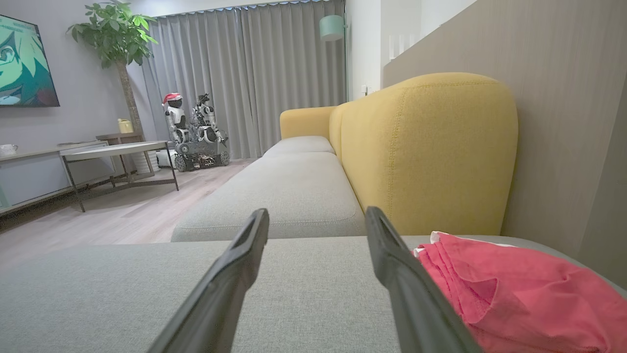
Question: Give the 3D distance separating the spot at pixel (108,277) and the spot at pixel (484,154). In mm, please.
Answer: 750 mm

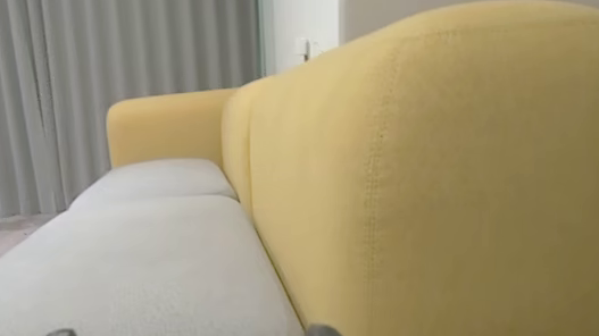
Question: Give the 3D distance separating the spot at pixel (289,308) and the spot at pixel (144,158). In mm, please.
Answer: 2310 mm

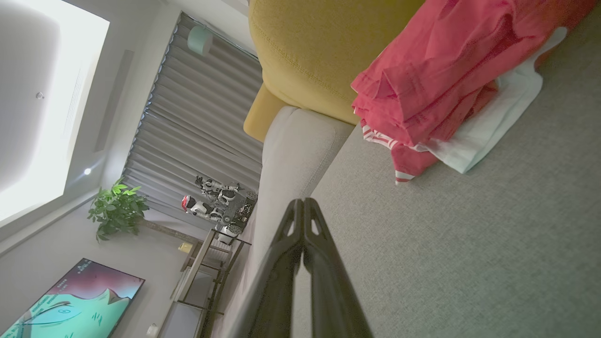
Question: Give the 3D distance separating the spot at pixel (180,161) and the spot at pixel (57,153). In mm, please.
Answer: 1492 mm

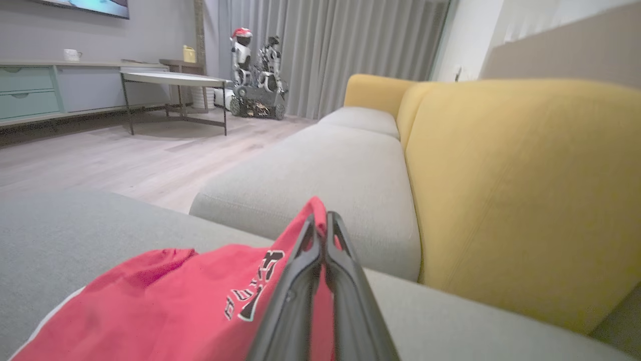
Question: Give the 3D distance separating the spot at pixel (462,213) and the spot at pixel (182,23). In mm, please.
Answer: 3587 mm

